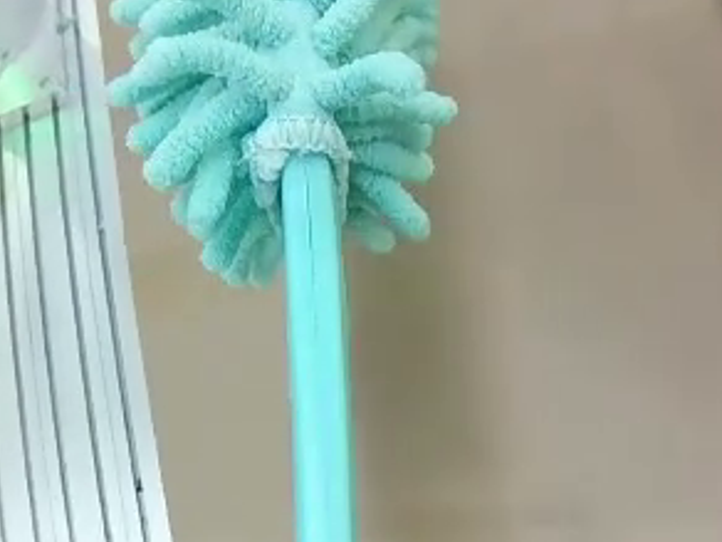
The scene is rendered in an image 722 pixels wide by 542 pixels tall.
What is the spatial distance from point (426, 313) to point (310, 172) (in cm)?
32.9

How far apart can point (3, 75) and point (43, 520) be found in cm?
40.2

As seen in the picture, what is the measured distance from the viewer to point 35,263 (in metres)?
0.702

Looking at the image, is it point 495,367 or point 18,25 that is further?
point 18,25

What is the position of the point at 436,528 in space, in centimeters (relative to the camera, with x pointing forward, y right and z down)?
(43.9, 4.0, 12.9)

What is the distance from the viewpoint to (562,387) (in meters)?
0.453

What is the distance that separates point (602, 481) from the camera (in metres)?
0.432

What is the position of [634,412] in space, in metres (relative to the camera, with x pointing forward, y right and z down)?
(0.441, 0.141, 0.070)

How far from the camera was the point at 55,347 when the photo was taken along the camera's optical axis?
0.671 metres

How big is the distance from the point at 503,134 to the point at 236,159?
358mm

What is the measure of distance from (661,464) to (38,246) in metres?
0.518

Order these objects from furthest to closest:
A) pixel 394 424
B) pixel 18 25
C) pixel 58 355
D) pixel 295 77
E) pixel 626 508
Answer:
pixel 18 25
pixel 58 355
pixel 394 424
pixel 626 508
pixel 295 77

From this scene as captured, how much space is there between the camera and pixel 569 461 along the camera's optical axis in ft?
1.438

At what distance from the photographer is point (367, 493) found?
1.483ft

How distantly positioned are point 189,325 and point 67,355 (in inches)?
8.29

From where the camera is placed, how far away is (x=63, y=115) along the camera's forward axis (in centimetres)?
75.2

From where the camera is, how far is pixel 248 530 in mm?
456

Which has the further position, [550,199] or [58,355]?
[58,355]

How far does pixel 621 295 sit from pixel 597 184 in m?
0.066

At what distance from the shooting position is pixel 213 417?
0.481 metres

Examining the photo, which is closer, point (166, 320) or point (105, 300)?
point (166, 320)

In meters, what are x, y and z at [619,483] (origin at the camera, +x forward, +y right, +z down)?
(0.430, 0.132, 0.104)

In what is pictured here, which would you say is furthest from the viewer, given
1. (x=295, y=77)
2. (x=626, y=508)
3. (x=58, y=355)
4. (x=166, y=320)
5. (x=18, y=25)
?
(x=18, y=25)
